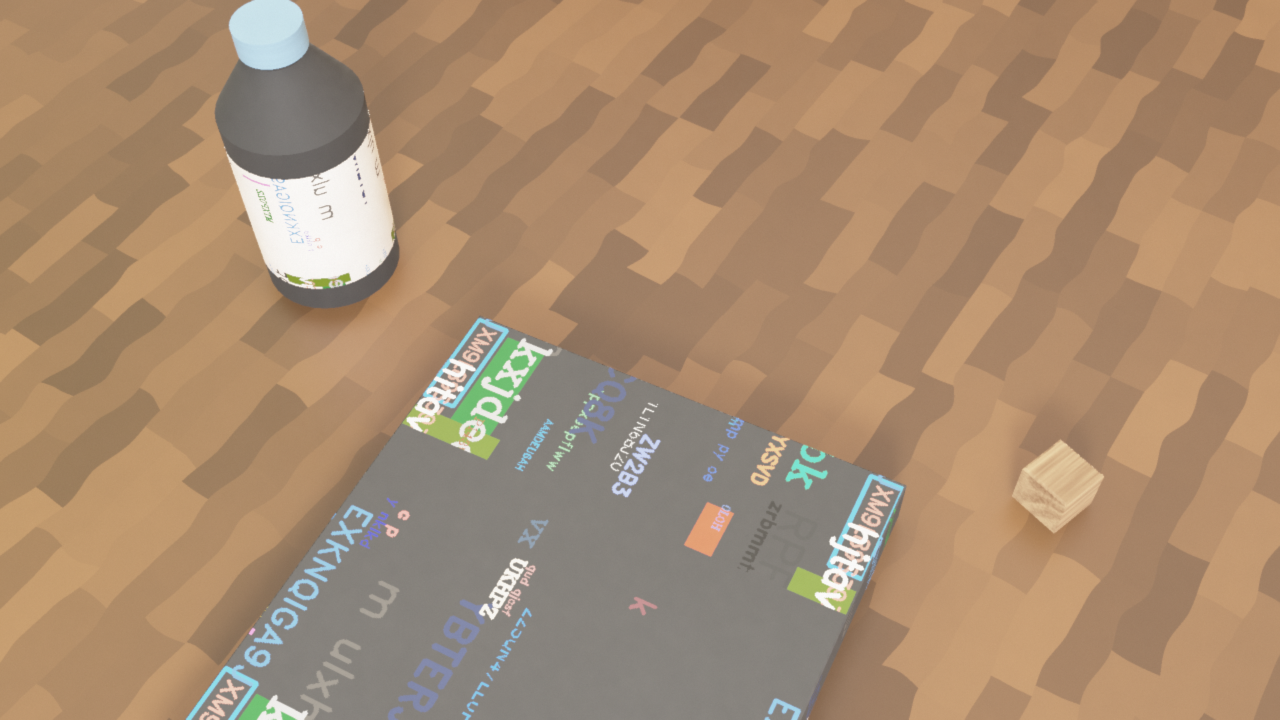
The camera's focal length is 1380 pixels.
more remote of the surface at 551,417 and the surface at 310,13: The surface at 310,13.
real distance the block @ 1057,486 to the bottle @ 305,161: 13.6 in.
direct distance the surface at 551,417–the surface at 572,686: 4.9 in.
camera-to-bottle @ 305,161 distance: 23.2 in.
